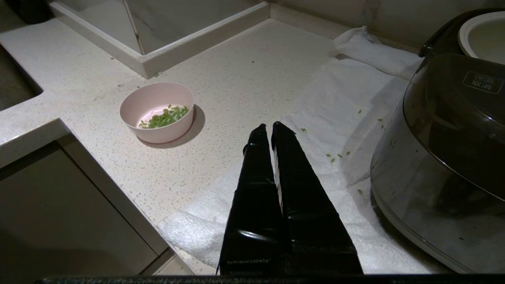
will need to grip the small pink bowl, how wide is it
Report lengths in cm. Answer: Maybe 12.0 cm.
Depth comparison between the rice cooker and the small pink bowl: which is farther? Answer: The farther one is the small pink bowl.
